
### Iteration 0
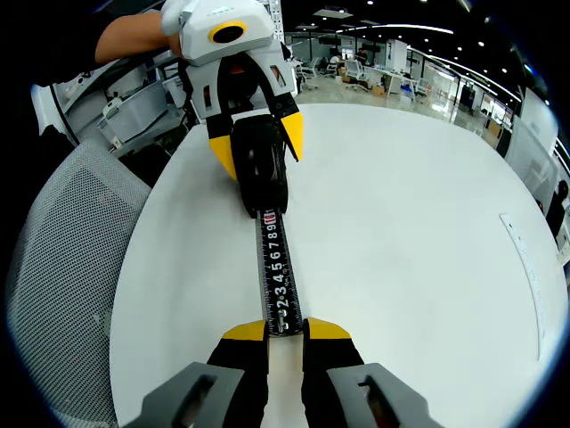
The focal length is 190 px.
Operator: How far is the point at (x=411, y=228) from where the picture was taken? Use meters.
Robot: 0.161
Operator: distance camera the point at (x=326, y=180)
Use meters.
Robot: 0.208
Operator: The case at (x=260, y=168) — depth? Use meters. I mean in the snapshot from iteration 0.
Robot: 0.159

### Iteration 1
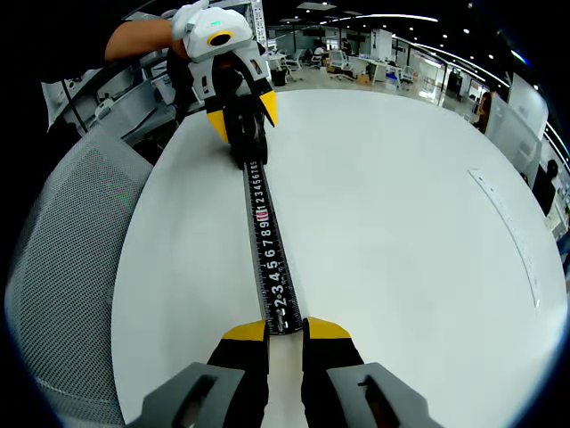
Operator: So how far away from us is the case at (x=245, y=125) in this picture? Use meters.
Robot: 0.205

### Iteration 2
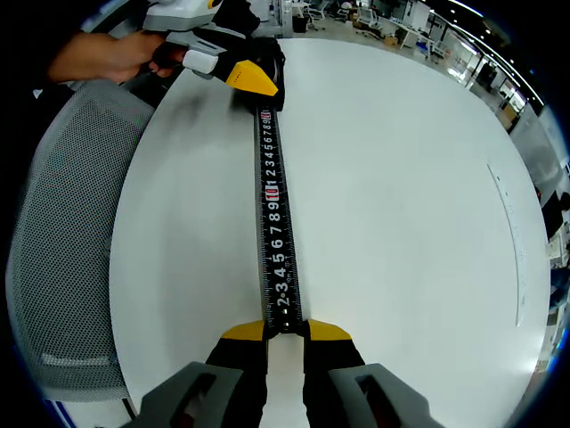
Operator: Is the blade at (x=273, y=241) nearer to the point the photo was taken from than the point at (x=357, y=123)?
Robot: Yes
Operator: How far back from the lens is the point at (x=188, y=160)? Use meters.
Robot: 0.169
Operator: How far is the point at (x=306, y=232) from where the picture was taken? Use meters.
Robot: 0.143
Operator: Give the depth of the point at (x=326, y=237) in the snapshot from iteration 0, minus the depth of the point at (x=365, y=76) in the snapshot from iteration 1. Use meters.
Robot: -2.476
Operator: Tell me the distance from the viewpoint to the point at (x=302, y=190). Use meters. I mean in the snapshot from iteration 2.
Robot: 0.153

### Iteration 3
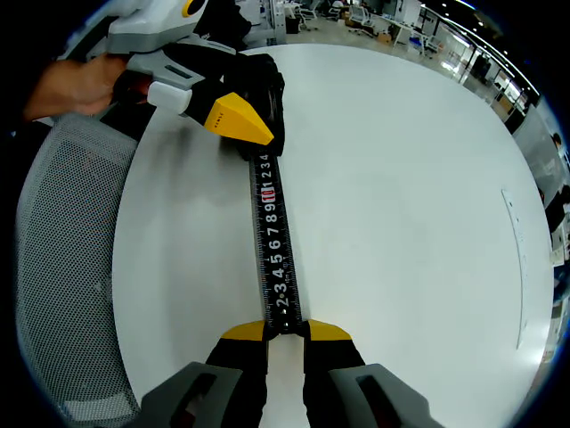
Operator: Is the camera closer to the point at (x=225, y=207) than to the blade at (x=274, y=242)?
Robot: No
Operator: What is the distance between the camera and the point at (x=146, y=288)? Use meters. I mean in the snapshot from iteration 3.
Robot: 0.136
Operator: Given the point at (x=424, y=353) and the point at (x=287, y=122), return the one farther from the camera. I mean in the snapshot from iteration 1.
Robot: point at (x=287, y=122)
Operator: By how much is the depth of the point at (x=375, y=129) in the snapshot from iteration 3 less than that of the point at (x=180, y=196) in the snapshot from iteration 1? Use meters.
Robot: 0.040
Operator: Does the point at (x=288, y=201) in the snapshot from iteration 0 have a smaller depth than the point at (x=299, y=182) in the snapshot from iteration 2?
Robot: No
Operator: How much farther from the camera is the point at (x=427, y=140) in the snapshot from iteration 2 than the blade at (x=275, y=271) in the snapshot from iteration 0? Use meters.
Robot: 0.029
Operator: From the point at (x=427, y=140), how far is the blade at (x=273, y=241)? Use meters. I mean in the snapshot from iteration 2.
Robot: 0.222
